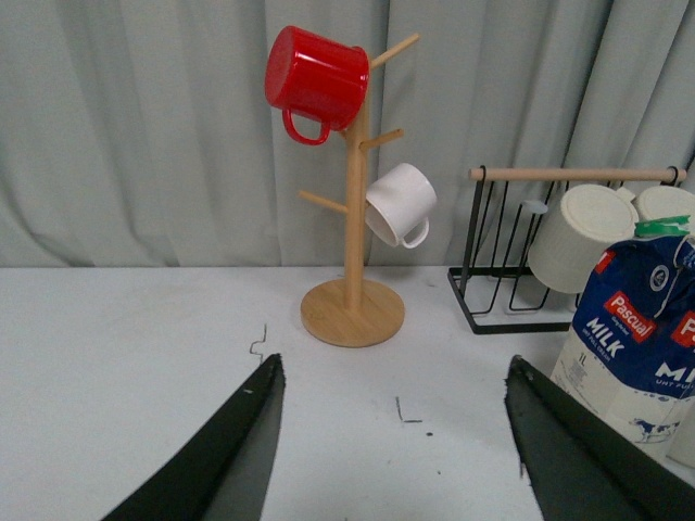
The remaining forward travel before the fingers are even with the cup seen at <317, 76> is 0.291 m.
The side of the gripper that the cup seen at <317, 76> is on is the left.
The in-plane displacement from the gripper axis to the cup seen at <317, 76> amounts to 0.032 m to the left and 0.030 m up.
